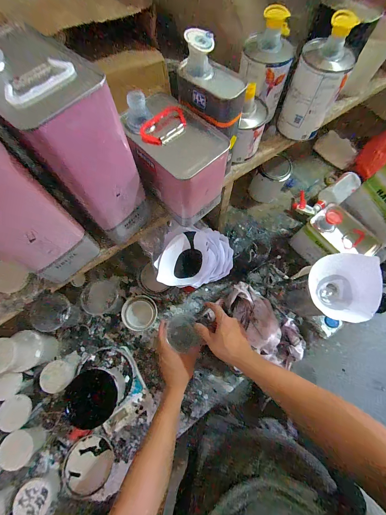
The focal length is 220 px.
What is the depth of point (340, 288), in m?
0.36
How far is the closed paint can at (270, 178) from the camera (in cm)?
74.8
